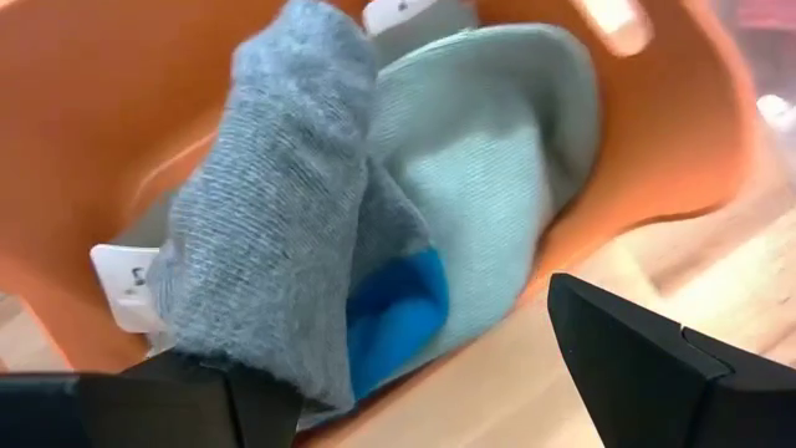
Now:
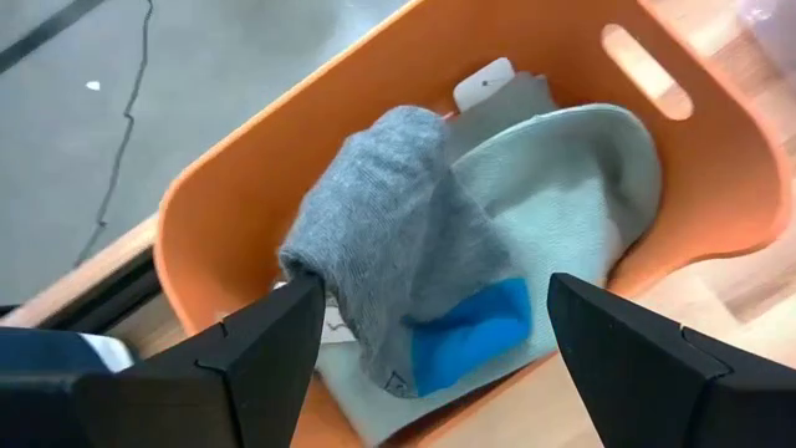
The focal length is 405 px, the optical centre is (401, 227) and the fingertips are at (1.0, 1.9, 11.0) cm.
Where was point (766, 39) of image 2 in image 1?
out of view
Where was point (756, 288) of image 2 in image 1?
[677, 260]
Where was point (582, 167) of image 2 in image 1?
[513, 109]
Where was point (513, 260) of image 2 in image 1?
[428, 224]
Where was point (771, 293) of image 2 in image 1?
[689, 266]
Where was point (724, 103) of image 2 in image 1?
[689, 36]
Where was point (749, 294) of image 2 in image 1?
[670, 267]
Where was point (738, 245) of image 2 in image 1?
[690, 206]
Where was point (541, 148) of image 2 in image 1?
[467, 79]
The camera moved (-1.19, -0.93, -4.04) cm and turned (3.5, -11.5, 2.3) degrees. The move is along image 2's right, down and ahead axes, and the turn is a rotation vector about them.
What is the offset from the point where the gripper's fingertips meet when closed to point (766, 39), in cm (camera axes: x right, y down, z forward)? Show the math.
Same point in image 1: out of view, so can't triangulate
Depth by eye ≈ 20.0 cm
Right of the camera ≈ 18.3 cm
Down from the camera ≈ -9.4 cm
Offset = (right, down, depth) − fingertips = (18.3, -9.4, 20.0) − (1.0, 1.9, 11.0) = (17.3, -11.3, 9.0) cm
Would closing now pinch that exact spot? no
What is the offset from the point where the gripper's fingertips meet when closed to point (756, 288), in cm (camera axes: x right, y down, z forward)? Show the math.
Same point in image 1: (677, 260)
Lens distortion: small
Without the rotation = (677, 260) rotated by (-3.5, 11.5, -2.3) degrees = (822, 279)
Shift in x = 822 − 756 = 66 px
Pixels from centre = 822 − 401 = 421 px
Depth = (focal length × move right − pixels from centre × move ahead) / shift = (405 × (-1.19) − 421 × (-4.04)) / 66 = (-481.95 − (-1700.84)) / 66 = 1218.89 / 66 = 18.5 cm
Right of the camera ≈ 16.5 cm
Down from the camera ≈ 2.8 cm
Offset = (right, down, depth) − fingertips = (16.5, 2.8, 18.5) − (1.0, 1.9, 11.0) = (15.5, 0.9, 7.5) cm
Would closing now pinch that exact spot? no
